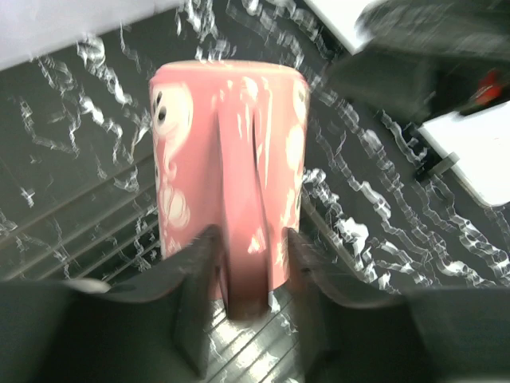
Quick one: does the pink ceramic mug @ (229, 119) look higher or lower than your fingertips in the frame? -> higher
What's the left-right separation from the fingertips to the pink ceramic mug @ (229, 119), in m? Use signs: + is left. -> +0.010
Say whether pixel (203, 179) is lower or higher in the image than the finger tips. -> higher
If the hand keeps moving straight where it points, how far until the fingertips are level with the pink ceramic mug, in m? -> 0.026
